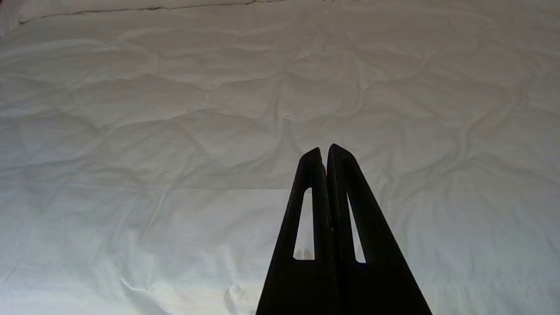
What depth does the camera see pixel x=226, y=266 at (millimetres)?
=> 383
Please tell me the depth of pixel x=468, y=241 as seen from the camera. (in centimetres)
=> 37.9
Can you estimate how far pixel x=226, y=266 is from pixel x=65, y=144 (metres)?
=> 0.356
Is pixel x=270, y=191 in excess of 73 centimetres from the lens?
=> No
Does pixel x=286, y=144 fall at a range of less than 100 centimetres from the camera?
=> Yes
